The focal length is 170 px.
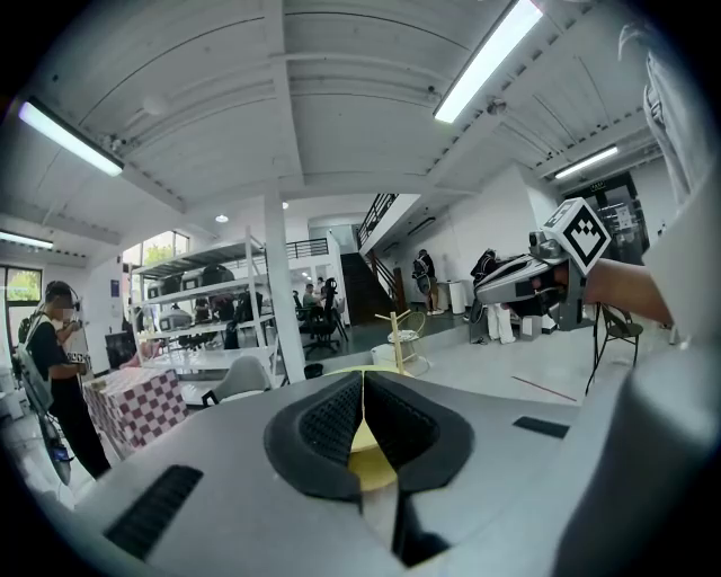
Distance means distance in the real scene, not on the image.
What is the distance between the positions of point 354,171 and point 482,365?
3.18 m

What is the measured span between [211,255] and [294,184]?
1423mm

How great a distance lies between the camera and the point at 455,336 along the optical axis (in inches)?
100.01

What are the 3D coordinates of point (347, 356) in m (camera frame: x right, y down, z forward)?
(-0.185, 0.968, 2.265)

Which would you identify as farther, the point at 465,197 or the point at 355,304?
the point at 355,304

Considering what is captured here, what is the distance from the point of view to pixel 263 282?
6.015ft

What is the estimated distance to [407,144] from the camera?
1.76 m

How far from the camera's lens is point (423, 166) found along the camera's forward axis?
7.260ft

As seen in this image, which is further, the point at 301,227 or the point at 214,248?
the point at 301,227

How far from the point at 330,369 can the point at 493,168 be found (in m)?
4.19

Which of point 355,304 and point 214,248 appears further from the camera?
point 355,304

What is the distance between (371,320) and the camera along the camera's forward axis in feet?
14.18

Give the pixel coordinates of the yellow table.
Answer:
(372, 461)

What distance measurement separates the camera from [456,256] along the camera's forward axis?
145.00 inches

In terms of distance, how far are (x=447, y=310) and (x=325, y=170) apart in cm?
388.3

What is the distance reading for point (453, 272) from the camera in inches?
152.39

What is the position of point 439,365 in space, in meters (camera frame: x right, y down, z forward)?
(1.060, 1.058, 2.055)

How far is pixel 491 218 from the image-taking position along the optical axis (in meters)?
2.63
